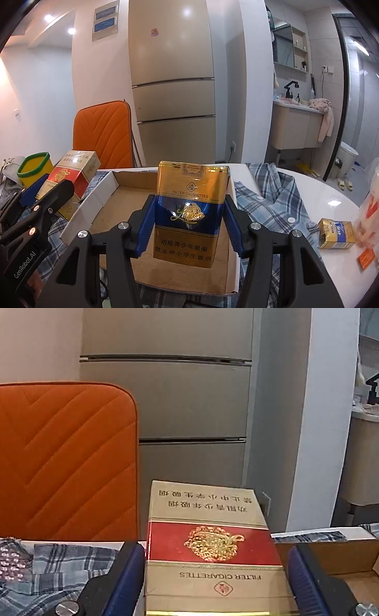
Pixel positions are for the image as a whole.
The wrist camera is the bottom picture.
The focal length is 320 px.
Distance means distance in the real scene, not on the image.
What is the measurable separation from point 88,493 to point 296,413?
94.5 centimetres

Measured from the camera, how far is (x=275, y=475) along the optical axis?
1.32 m

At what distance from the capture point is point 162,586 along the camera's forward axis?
4.10 inches

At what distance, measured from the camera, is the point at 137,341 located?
0.85 meters

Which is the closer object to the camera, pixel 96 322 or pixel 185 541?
pixel 185 541

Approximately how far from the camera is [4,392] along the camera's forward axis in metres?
0.43

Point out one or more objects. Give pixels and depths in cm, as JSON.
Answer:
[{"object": "open cardboard box", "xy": [364, 566], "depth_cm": 27.9}, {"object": "orange chair", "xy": [45, 458], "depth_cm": 42.3}]

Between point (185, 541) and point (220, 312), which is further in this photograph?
point (220, 312)

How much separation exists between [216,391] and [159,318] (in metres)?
0.28

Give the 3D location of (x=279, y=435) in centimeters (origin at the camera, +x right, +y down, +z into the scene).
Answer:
(37.6, -11.3, 128.6)

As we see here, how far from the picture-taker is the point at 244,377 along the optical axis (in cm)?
94.1

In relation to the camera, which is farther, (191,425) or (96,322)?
(191,425)

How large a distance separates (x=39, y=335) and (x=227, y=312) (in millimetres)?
860

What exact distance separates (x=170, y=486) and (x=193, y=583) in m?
0.06

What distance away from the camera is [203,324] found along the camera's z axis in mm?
869

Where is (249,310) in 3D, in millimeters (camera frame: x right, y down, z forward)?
(177, -470, 885)

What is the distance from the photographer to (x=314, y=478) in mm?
1187

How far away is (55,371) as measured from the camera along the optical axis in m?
1.27
